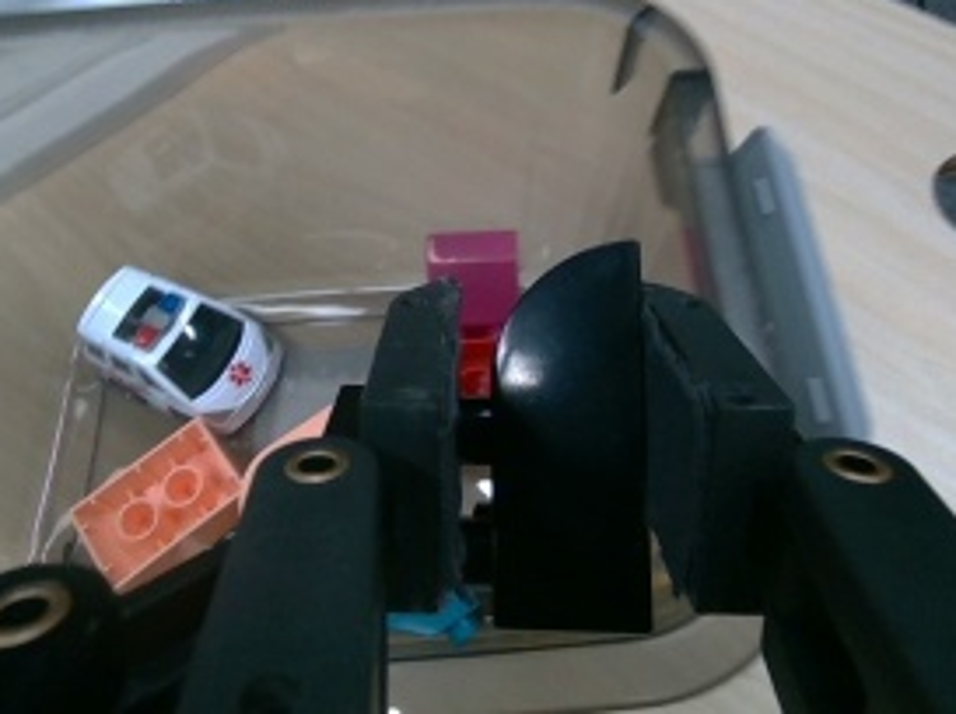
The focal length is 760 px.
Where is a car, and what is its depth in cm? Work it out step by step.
Location: (173, 344)
Edges: (84, 309), (268, 388)
Size in the image = √((268 - 84)² + (388 - 309)²) = 200 px
Real size ≈ 6.5 cm
Depth = focal length × real size / size in the image = 760 × 6.5 / 200 = 24.7 cm
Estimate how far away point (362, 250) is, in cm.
30.6
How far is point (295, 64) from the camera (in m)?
0.210
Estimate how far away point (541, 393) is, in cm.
9.2
